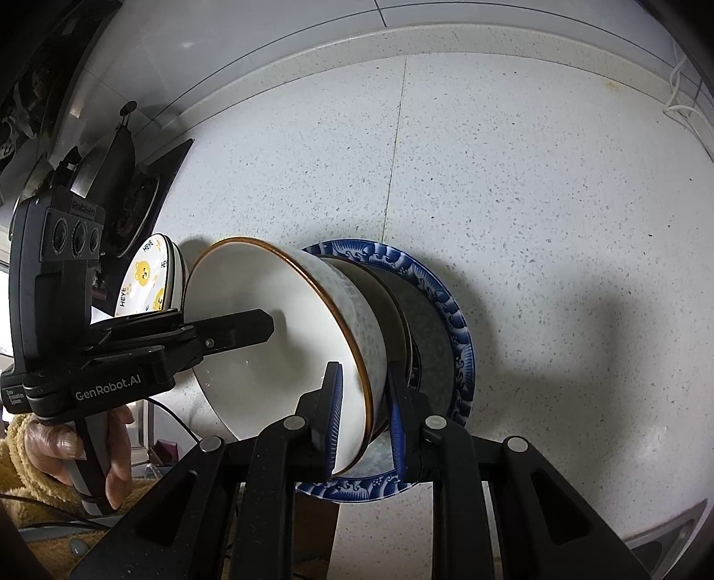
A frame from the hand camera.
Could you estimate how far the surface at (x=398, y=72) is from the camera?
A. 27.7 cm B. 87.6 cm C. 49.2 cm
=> A
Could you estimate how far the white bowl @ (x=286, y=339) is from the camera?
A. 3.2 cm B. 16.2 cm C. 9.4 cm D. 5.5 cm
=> B
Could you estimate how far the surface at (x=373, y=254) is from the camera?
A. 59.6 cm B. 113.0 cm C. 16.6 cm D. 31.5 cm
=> C
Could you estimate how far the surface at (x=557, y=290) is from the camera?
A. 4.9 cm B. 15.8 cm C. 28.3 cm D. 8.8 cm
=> B
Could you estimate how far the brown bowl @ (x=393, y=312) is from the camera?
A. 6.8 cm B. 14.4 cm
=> B
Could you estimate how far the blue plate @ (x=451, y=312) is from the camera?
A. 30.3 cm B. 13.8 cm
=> B
